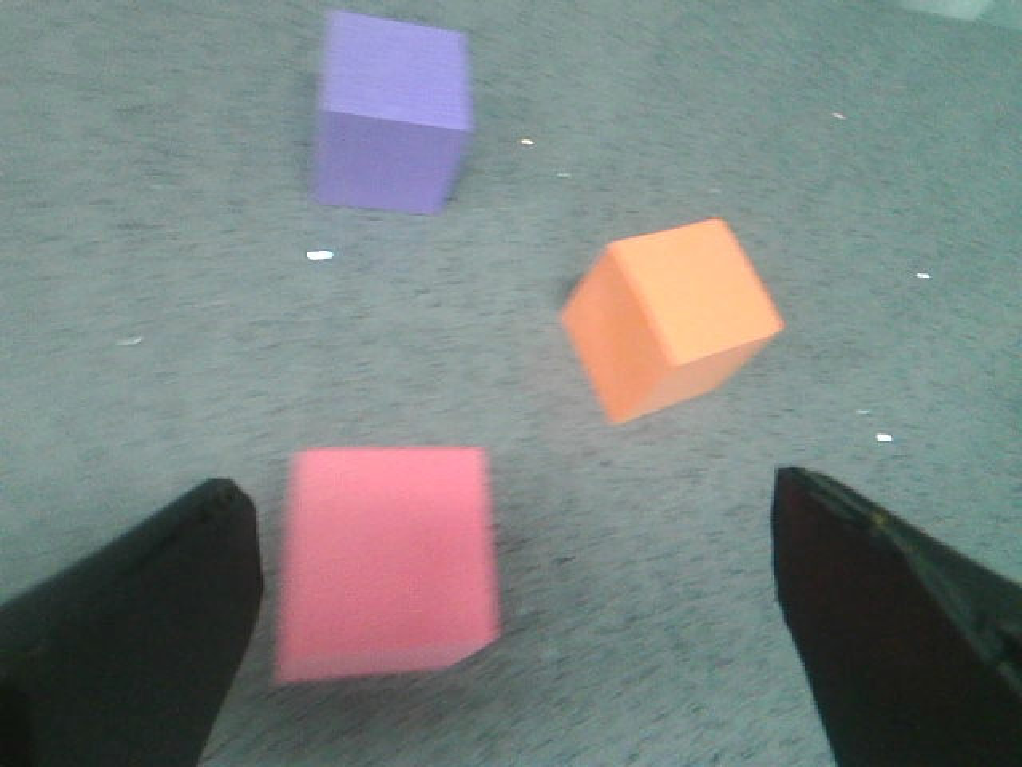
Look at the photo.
Which side edge of the image, left or right, would the orange cube at (x=673, y=310) reach first if pushed sideways along the shortest route out?
right
To centre the orange cube at (x=673, y=310) in a zoomed-in view, which direction should the image itself be dragged, right or left?
left
Taking the top-left corner as the origin, which would have the maximum y pixel coordinate, the orange cube at (x=673, y=310) or the purple cube at (x=395, y=96)?
the orange cube
